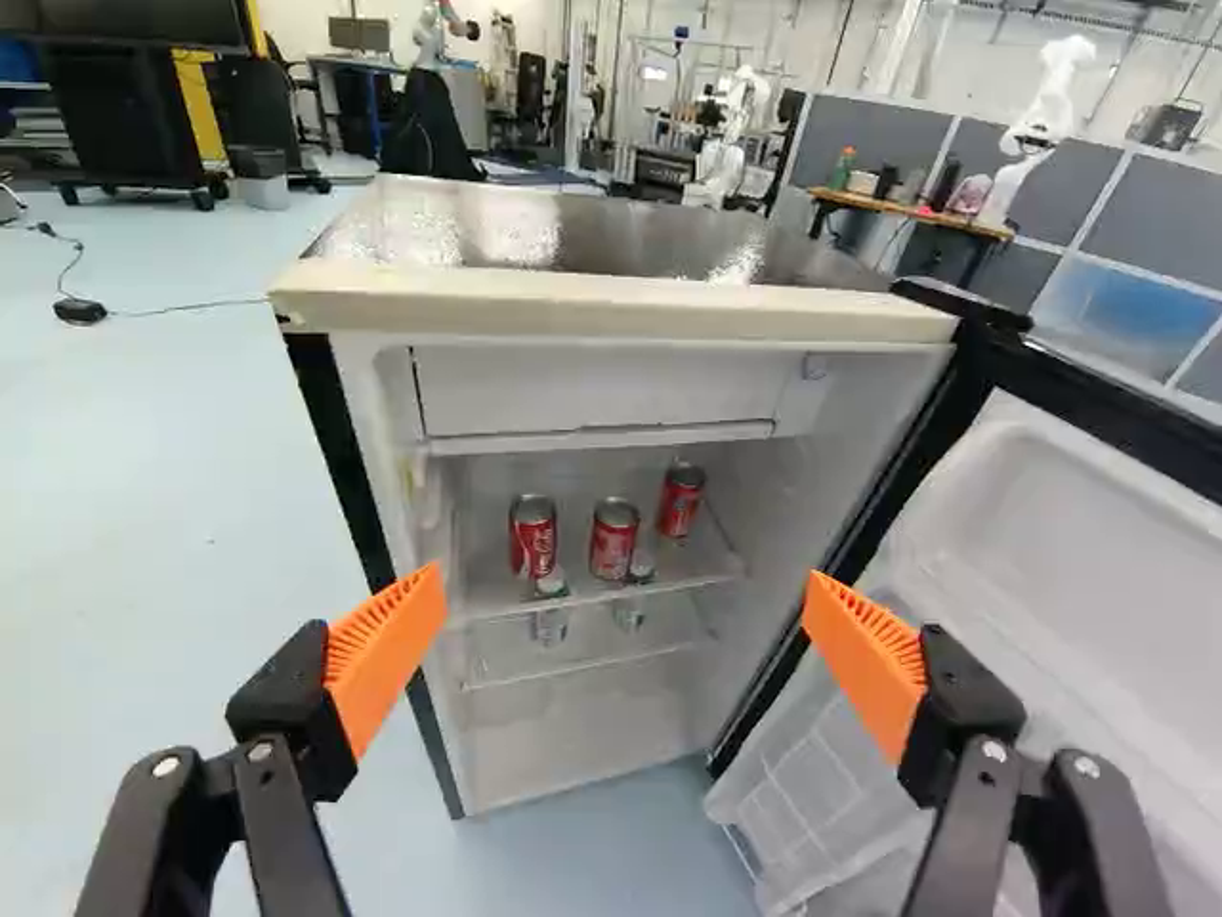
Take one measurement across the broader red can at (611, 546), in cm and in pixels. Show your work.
Real span ≈ 10.9 cm
Edge pixels: (606, 580), (620, 499)
Apparent span = sqrt((620 - 606)^2 + (580 - 499)^2) = 82 px
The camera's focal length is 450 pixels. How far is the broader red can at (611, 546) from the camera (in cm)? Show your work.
Distance = focal length * real span / apparent span = 450 * 10.9 / 82 = 59.8 cm
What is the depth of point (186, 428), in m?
1.277
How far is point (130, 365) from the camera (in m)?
1.475
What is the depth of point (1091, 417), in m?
0.283
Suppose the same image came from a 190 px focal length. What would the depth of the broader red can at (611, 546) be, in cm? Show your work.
Distance = focal length * real span / apparent span = 190 * 10.9 / 82 = 25.3 cm
